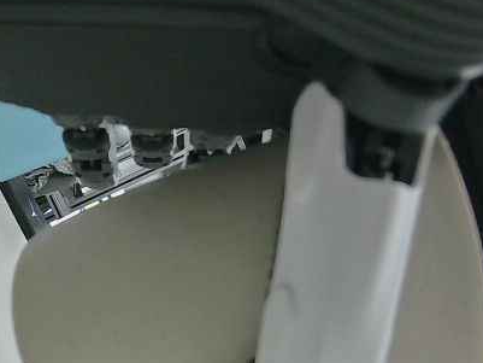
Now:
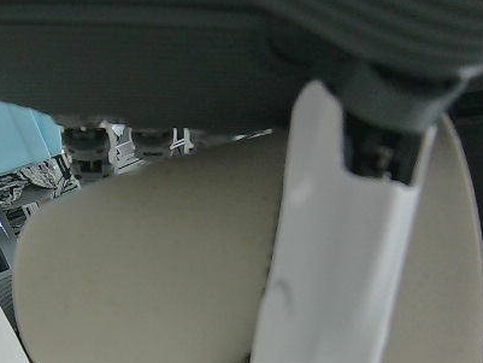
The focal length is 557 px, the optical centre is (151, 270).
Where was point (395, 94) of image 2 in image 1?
on the gripper
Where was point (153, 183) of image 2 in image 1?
moved
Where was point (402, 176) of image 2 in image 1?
on the gripper
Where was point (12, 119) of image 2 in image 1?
hidden
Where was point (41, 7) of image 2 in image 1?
on the gripper
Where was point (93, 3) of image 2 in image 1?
on the gripper
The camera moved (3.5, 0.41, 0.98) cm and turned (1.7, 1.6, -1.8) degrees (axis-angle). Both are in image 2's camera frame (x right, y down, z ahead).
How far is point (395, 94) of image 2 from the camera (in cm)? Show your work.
Match in image 1: it moves with the camera, so can't triangulate
Depth by eye ≈ 6.8 cm
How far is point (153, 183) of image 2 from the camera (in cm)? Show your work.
Match in image 1: it moved, so can't triangulate
Depth by eye ≈ 11.3 cm
